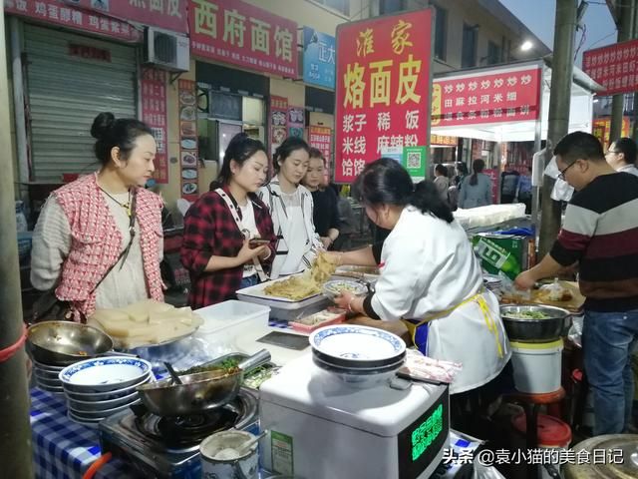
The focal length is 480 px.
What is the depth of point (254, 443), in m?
1.23
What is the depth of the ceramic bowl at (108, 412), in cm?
159.0
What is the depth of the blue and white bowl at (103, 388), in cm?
157.9
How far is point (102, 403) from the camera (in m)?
1.59
